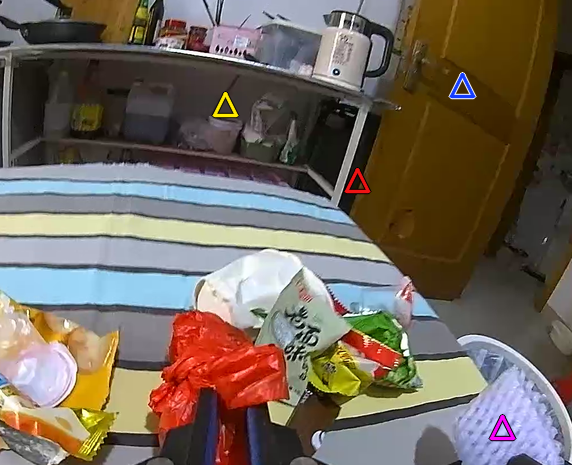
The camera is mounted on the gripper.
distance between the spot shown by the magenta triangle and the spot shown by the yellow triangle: 1.35 m
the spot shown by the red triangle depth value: 1.23 m
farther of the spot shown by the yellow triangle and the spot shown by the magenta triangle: the spot shown by the yellow triangle
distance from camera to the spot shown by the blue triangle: 1.09 m
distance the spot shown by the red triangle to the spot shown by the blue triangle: 0.57 m
